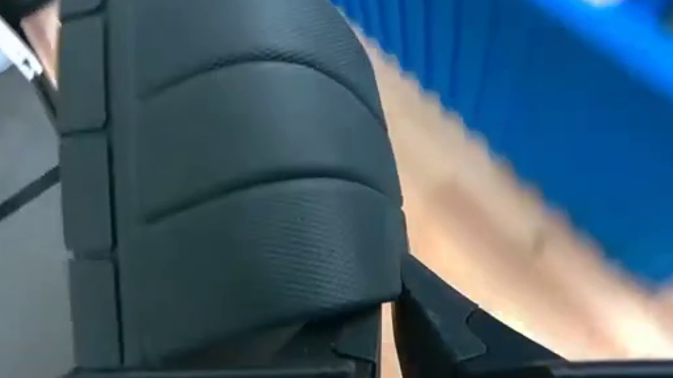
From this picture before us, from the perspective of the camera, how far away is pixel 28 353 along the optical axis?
1429mm

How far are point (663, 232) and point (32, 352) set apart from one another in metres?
1.763

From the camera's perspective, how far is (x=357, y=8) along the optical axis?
1.420 feet

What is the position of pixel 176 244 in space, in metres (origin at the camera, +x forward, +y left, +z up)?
(0.081, 0.030, -0.010)

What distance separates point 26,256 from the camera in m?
1.575

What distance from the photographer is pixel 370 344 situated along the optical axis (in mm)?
63

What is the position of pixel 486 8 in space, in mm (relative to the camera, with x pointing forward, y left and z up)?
(251, -89, 107)

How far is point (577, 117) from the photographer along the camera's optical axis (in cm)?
24.7

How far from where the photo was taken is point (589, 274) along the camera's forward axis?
0.325 meters

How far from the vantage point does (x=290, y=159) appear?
79 millimetres

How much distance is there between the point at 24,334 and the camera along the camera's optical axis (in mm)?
1461

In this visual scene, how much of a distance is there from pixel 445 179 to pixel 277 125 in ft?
1.049

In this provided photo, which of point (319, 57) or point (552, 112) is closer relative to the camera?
point (319, 57)

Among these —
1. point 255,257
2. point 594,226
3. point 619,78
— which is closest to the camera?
point 255,257

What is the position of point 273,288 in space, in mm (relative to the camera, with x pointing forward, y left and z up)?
(74, 11, -17)

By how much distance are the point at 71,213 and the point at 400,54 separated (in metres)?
0.367

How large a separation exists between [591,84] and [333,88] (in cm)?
18.7

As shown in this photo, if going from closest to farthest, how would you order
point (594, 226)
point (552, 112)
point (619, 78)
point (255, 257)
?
point (255, 257) → point (619, 78) → point (552, 112) → point (594, 226)

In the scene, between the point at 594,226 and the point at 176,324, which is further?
the point at 594,226

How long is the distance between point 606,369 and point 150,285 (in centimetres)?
7.6

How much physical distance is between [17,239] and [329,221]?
1944 millimetres

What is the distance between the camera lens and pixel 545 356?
0.059 m

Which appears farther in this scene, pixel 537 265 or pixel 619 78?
pixel 537 265
